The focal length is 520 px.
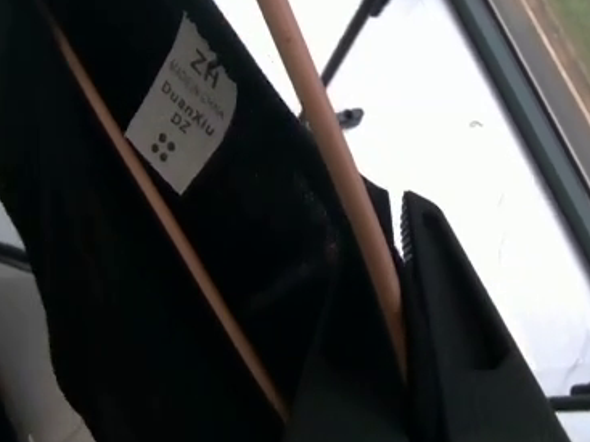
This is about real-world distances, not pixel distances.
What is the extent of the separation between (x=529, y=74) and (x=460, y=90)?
219 mm

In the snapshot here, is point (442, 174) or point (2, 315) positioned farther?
point (442, 174)

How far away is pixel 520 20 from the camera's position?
4.634ft

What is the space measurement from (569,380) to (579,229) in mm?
401

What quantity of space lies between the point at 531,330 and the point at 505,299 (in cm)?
10.1

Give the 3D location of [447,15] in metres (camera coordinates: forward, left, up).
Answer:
(1.482, -0.449, 0.605)

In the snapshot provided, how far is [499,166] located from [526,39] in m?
0.383

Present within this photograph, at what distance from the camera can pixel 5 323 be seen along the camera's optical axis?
770 mm

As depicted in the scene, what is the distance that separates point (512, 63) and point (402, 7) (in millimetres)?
352

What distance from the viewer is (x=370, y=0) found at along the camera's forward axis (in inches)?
32.87

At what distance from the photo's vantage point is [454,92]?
4.591ft

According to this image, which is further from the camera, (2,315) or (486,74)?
(486,74)

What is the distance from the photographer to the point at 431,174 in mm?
1296

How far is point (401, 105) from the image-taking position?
133.5 cm

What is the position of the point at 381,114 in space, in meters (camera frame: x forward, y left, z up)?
(1.309, -0.223, 0.271)

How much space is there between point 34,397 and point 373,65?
41.33 inches

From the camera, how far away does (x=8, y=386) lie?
0.742 m

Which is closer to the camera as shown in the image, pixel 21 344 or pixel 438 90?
pixel 21 344

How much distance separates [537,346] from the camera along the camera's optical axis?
1229mm

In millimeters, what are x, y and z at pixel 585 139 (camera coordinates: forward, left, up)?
(1333, -790, 224)

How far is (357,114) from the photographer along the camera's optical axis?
49.75 inches
